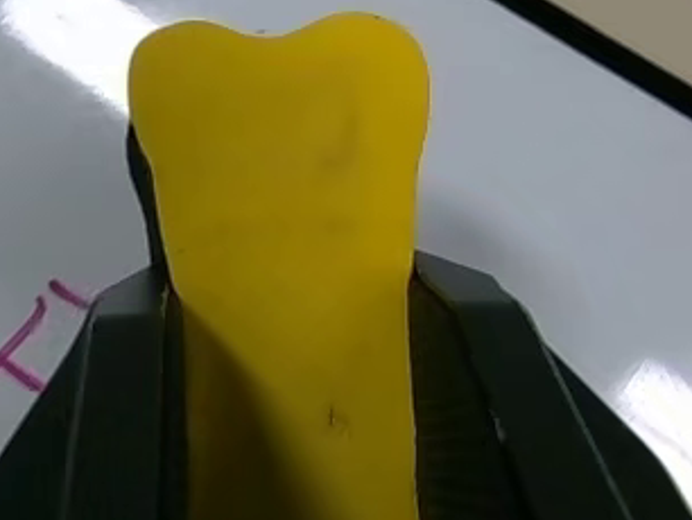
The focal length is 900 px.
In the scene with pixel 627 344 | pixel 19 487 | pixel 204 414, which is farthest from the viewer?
pixel 627 344

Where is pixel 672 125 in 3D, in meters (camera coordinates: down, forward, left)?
(-0.023, 0.162, -0.055)

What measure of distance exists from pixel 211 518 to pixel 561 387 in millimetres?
38

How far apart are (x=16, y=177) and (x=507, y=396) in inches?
4.64

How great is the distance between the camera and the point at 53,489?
64 mm

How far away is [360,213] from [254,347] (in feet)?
0.06

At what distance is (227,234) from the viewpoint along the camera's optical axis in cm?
9.2

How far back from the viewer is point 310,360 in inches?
3.64

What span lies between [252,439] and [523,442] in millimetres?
31

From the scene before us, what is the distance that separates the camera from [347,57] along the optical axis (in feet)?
0.32

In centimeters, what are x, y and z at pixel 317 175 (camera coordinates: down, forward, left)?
(-0.9, 9.5, 0.3)

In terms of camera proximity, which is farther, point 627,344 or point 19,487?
point 627,344

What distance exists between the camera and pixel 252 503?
0.09m

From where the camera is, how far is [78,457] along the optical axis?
0.216ft

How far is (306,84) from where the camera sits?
9.6 centimetres

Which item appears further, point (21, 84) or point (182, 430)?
point (21, 84)

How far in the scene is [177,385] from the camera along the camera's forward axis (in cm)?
8.1

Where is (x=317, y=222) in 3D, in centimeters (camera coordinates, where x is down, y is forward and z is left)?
(-0.4, 9.4, 0.3)

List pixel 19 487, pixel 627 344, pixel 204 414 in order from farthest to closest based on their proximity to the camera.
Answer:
1. pixel 627 344
2. pixel 204 414
3. pixel 19 487

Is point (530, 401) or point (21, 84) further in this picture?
point (21, 84)

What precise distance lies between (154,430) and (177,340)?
0.77 inches

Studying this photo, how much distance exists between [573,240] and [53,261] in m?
0.09

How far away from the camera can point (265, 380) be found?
0.09 meters
